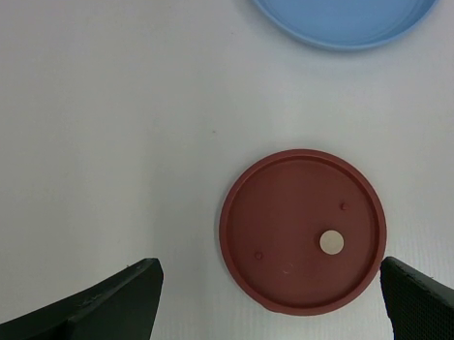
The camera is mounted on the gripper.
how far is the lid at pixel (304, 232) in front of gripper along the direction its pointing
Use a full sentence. The axial distance from the jaws to the lid at pixel (304, 232) is 12.5 centimetres.
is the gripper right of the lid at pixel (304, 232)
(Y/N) N.
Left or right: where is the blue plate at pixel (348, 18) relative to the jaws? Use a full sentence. The lateral correction needed for the blue plate at pixel (348, 18) is to the right.
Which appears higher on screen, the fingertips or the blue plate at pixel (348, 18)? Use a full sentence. The blue plate at pixel (348, 18) is higher in the picture.
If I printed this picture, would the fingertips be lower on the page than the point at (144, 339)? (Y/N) N.
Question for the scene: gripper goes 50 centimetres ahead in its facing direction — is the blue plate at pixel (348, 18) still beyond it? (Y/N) N.
